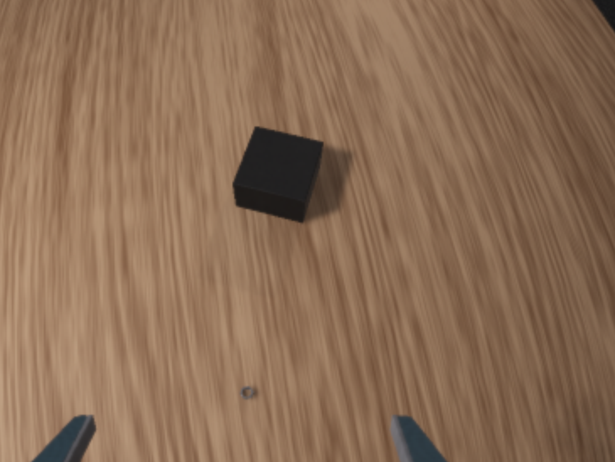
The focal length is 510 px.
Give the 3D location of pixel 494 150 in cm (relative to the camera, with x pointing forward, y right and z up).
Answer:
(50.4, 19.5, 8.6)

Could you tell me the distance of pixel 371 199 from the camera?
0.468 meters

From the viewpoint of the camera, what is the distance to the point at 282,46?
55.0 cm

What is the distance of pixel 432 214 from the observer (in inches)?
18.31

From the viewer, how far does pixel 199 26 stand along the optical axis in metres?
0.562

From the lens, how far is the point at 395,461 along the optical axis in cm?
36.7

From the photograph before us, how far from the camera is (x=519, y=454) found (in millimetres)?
372

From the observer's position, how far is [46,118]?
0.495 metres

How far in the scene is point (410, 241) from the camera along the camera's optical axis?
1.480ft

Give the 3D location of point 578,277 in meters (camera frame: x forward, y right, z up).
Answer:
(0.447, 0.266, -0.040)
